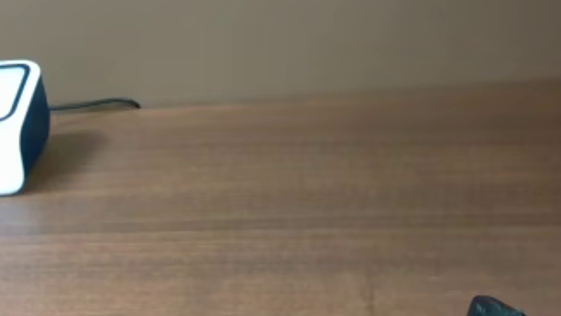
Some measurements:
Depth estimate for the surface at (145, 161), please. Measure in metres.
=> About 0.525 m from the camera.
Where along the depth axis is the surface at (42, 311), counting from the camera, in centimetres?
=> Depth: 35.3 cm.
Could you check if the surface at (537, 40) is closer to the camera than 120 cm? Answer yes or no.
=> Yes
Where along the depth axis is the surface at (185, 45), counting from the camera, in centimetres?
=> The camera is 60.2 cm from the surface at (185, 45).
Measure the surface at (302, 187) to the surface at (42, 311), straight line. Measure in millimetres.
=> That's roughly 227 mm.
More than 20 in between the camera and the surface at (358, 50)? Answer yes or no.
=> Yes
